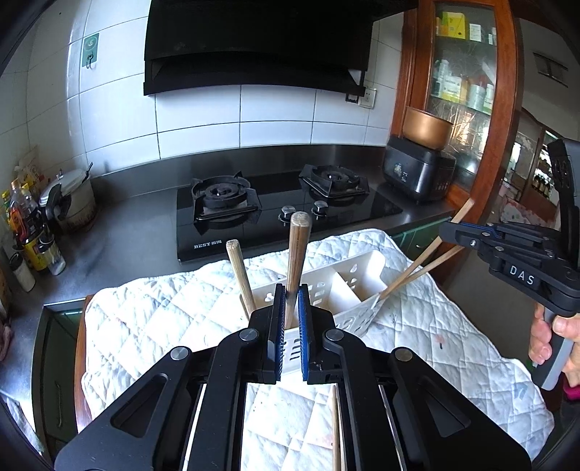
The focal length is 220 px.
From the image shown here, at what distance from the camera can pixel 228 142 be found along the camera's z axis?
81.8 cm

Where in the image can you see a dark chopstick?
[296, 253]

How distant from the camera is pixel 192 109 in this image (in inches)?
26.61

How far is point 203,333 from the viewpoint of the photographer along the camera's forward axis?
0.316 meters

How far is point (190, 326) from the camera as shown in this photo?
32.3 centimetres

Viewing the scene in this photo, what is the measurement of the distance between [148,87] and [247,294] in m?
0.778

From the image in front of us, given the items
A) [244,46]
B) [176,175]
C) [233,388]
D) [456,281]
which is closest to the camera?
[233,388]

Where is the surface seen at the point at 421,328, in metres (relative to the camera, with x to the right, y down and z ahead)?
(0.241, 0.176, 0.344)

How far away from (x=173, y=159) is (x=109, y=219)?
1.092 ft

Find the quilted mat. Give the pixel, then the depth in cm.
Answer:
[152,319], 31.8 cm

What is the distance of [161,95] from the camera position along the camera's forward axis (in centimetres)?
58.9

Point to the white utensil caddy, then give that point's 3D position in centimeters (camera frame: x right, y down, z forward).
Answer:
(348, 275), at (7.7, 5.7, 29.9)

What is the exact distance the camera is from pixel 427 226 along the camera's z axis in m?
0.779

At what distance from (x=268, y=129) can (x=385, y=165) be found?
53.8cm

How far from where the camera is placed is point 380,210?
0.744 metres

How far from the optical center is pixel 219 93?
685 millimetres

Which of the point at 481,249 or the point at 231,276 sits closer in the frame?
the point at 481,249

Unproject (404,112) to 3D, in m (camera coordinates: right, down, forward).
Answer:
(0.612, -0.668, 0.982)

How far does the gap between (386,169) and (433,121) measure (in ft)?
1.031

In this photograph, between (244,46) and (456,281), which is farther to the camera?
(456,281)
